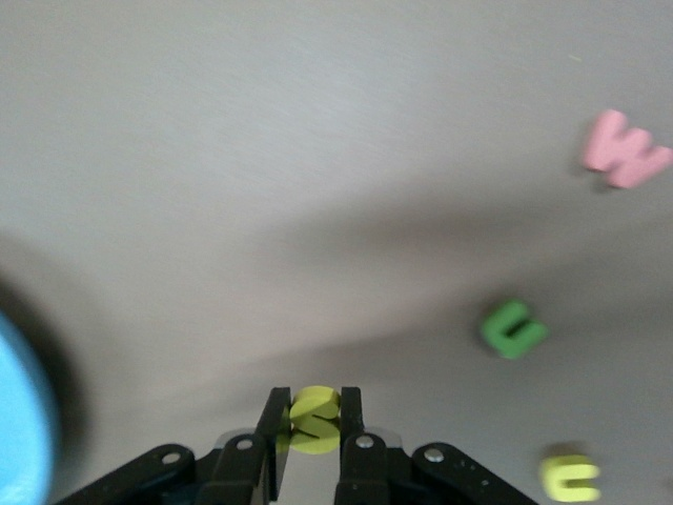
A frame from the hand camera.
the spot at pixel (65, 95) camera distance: 19.9 cm
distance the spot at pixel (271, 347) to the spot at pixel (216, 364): 3.4 cm
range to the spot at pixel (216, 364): 22.4 cm
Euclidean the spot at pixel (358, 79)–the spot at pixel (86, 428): 24.7 cm
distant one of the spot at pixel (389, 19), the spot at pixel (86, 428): the spot at pixel (86, 428)
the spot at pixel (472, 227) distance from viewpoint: 19.7 cm
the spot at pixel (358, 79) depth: 18.7 cm
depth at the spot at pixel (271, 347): 21.9 cm
